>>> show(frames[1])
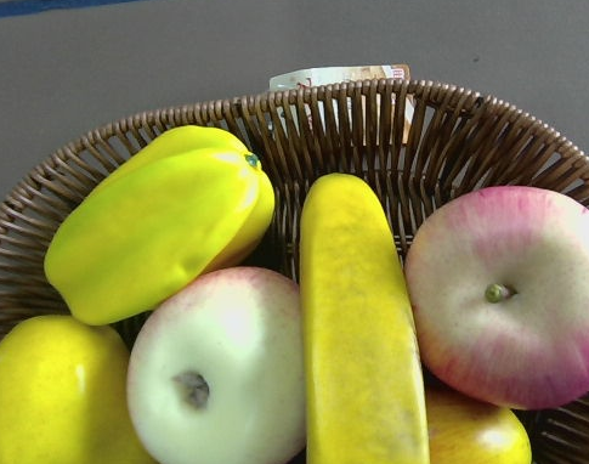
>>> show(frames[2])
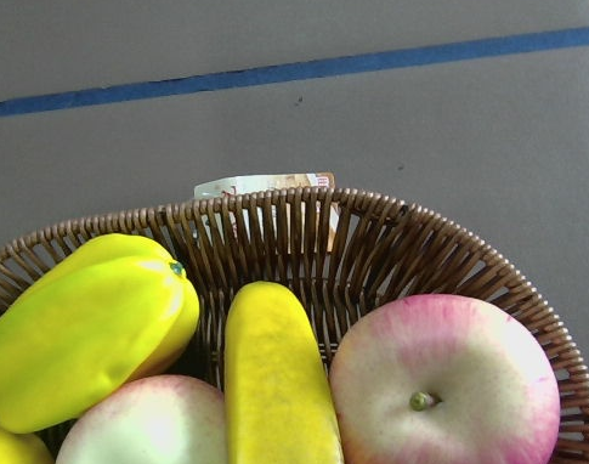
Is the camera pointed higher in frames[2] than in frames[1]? yes
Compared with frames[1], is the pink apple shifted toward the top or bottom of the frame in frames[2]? bottom
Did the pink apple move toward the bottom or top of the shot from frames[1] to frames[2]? bottom
